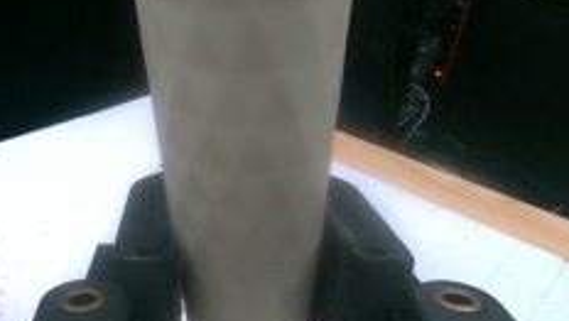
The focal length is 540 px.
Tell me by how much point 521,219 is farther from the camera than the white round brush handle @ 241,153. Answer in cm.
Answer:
39.5 cm.
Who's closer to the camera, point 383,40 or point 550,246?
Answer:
Point 550,246.
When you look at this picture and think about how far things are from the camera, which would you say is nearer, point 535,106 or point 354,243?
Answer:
Point 354,243.
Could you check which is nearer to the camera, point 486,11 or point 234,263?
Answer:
Point 234,263.
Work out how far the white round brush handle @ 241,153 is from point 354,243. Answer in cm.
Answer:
2.3 cm.
